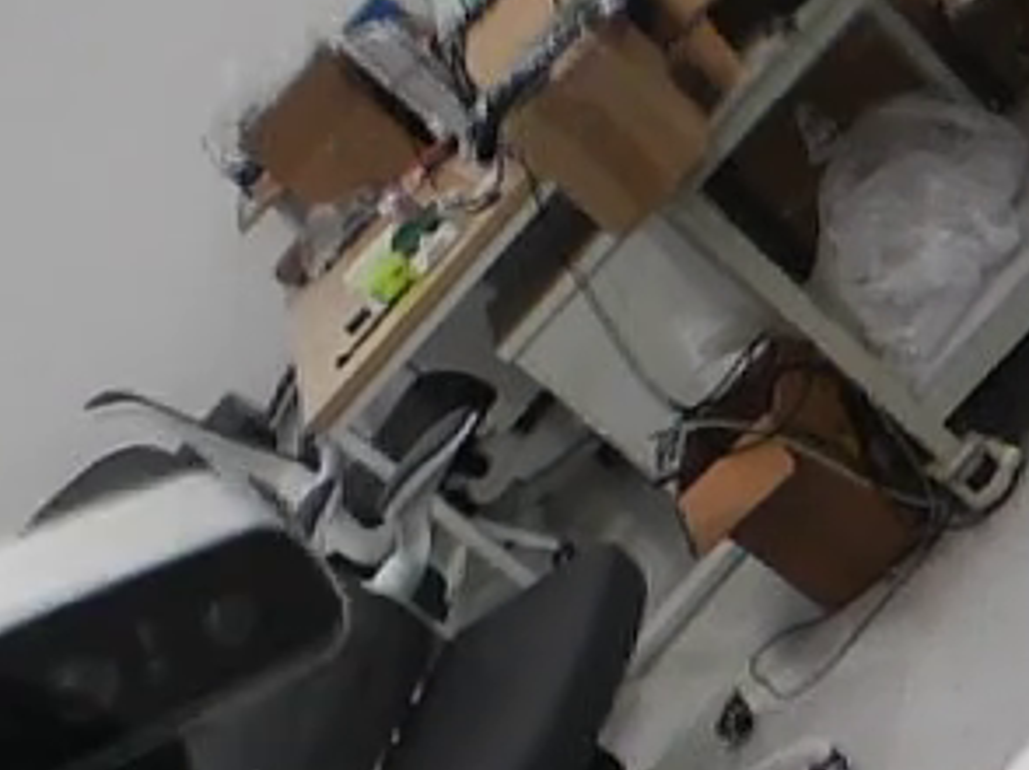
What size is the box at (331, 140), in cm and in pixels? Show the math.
True size ≈ 27.6 cm
Opposite edges: (283, 189), (377, 94)
Size in pixels = √((377 − 283)² + (189 − 94)²) = 134 px
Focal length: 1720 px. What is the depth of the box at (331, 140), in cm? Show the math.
Distance from the camera = focal length × true size ÷ size in pixels = 1720 × 27.6 ÷ 134 = 354.3 cm
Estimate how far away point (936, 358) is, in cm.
281.0
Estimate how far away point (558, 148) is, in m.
2.42
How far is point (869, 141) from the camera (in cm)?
315.3
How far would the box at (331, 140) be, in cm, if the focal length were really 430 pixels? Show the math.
Distance from the camera = focal length × true size ÷ size in pixels = 430 × 27.6 ÷ 134 = 88.6 cm
